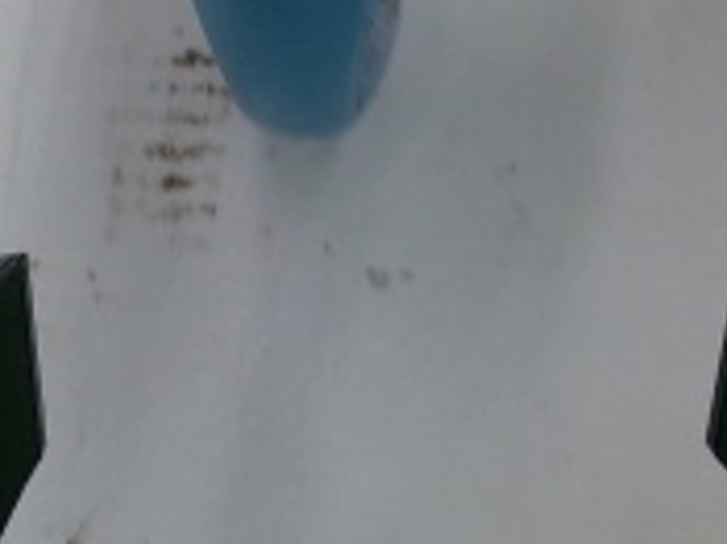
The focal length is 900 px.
Query: How long would a straight line from the spot at (31, 39) to the spot at (596, 533) be?
Options: 41.5 centimeters | 26.8 centimeters
Result: 26.8 centimeters
Query: What's the z-distance of the spot at (89, 101) from the camera?
Options: 32.4 centimeters | 18.6 centimeters | 56.4 centimeters
Result: 32.4 centimeters
Query: Checking: how far is the spot at (31, 39) from my camera right now?
Options: 86.5 centimeters | 53.1 centimeters | 32.5 centimeters
Result: 32.5 centimeters
Query: What's the z-distance of the spot at (508, 139) from the camera?
Options: 32.4 centimeters | 69.3 centimeters | 47.4 centimeters
Result: 32.4 centimeters
